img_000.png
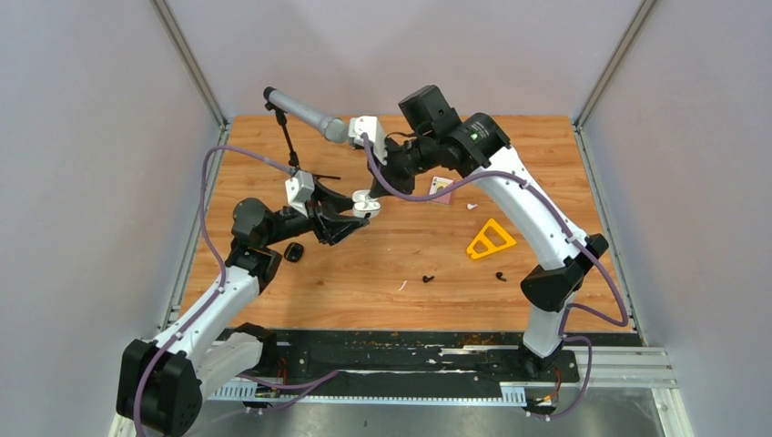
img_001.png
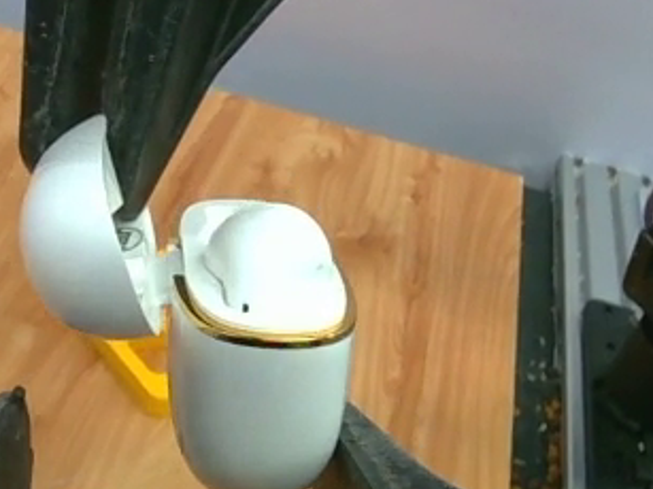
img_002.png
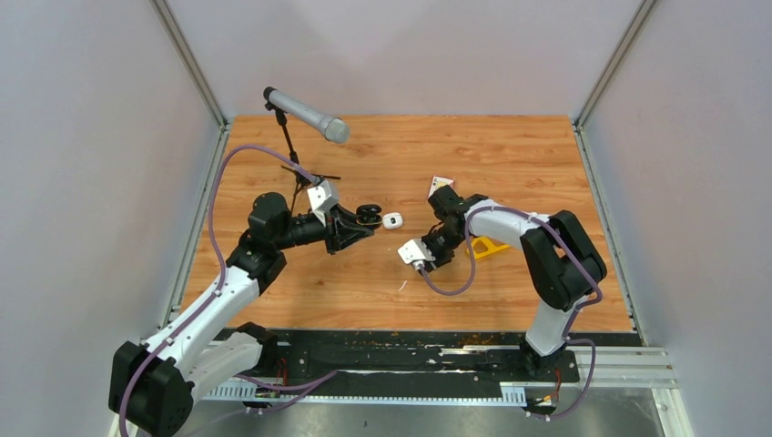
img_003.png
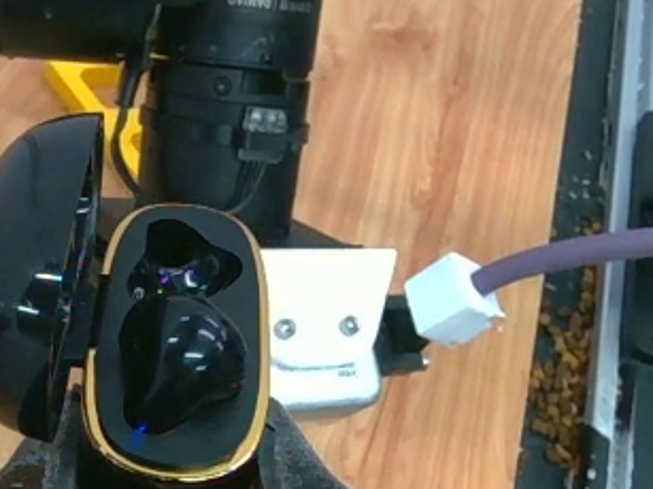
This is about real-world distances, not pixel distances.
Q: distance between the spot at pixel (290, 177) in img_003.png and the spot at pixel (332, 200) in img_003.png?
19.8 cm
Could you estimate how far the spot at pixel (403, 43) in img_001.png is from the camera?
82.8 cm
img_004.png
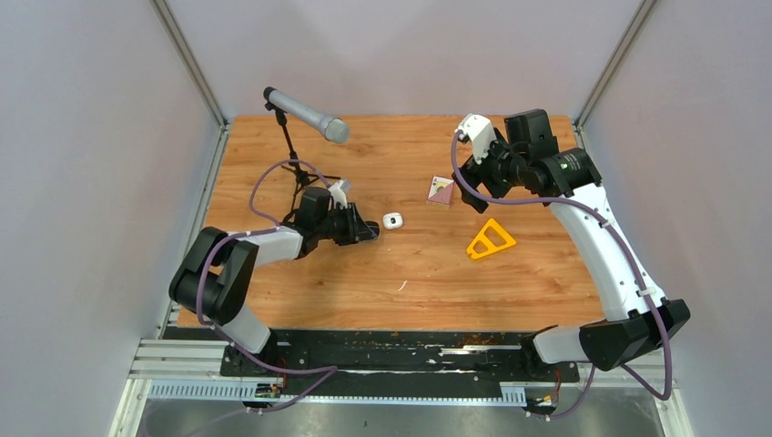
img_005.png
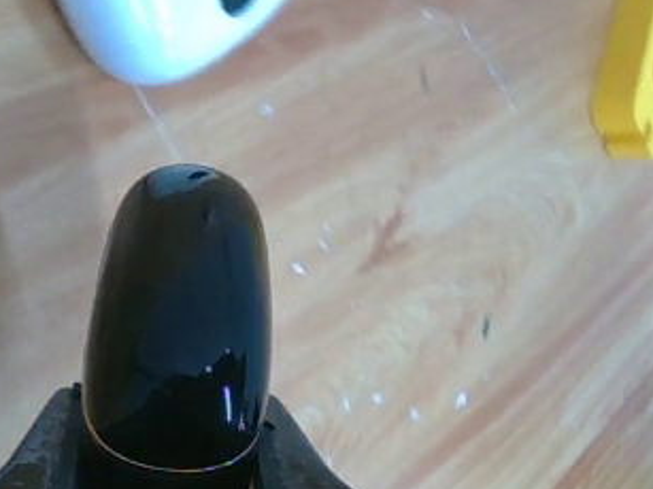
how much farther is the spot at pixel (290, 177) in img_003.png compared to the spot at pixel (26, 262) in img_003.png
22.2 cm
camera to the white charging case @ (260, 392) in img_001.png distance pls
11.2 cm
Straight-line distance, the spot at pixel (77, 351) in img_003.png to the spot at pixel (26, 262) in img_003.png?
1.2 cm
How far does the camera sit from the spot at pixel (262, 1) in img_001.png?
15.4 cm
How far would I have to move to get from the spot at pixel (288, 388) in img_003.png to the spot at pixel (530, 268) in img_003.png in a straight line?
7.0 cm
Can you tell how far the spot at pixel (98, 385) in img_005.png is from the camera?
10.7 cm
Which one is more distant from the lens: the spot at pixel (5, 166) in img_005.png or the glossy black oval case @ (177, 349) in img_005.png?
the spot at pixel (5, 166) in img_005.png
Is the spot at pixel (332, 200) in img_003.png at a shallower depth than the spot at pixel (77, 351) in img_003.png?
no
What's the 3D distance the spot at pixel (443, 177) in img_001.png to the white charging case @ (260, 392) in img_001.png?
68.9 cm
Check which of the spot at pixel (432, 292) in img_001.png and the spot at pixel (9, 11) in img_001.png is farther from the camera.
the spot at pixel (9, 11) in img_001.png
